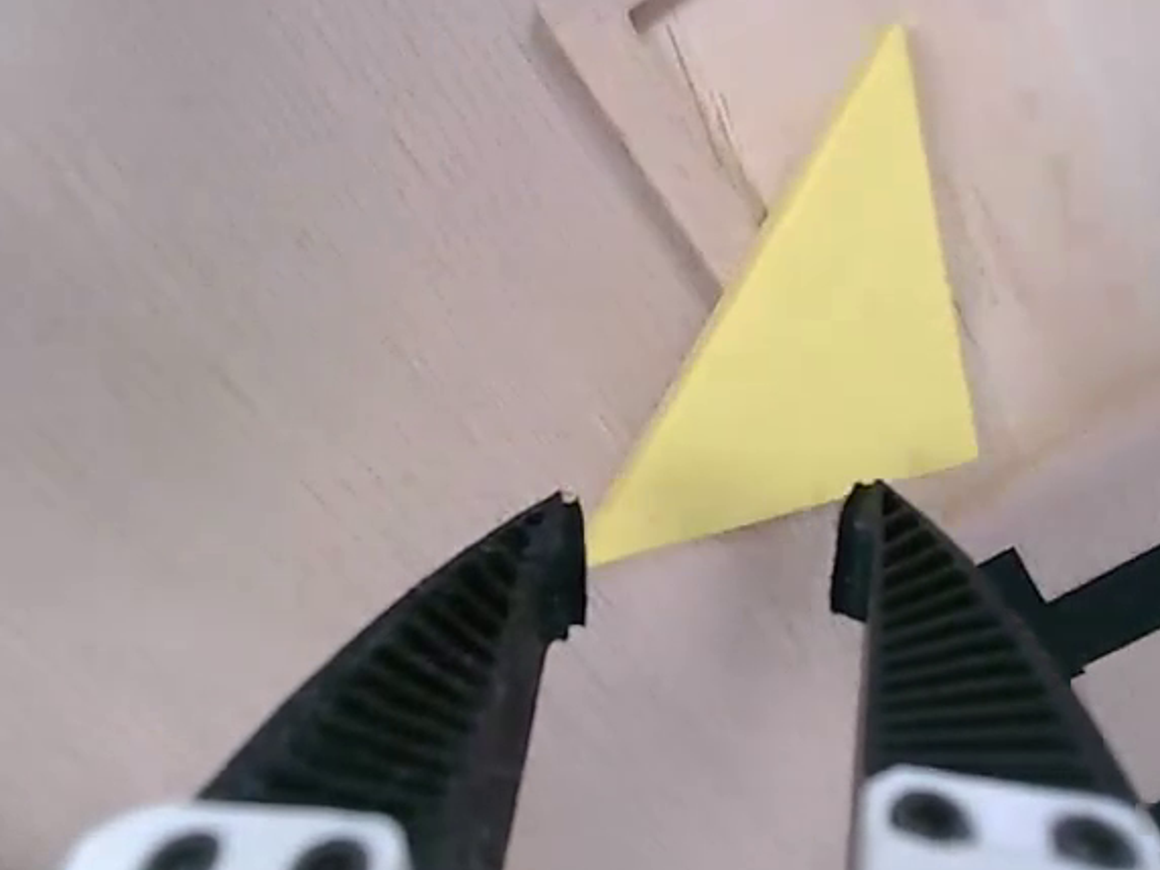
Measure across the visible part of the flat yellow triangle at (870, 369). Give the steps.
True size ~ 5.2 cm
Edge pixels: (728, 287), (977, 432)
Size in pixels = sqrt((977 - 728)**2 + (432 - 287)**2) = 288 px
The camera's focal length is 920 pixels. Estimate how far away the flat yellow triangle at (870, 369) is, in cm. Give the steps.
Distance from the camera = focal length * true size / size in pixels = 920 * 5.2 / 288 = 16.6 cm
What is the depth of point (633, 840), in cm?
20.2
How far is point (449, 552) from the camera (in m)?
0.175
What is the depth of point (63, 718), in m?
0.187
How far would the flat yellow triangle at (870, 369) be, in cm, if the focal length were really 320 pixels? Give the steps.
Distance from the camera = focal length * true size / size in pixels = 320 * 5.2 / 288 = 5.8 cm
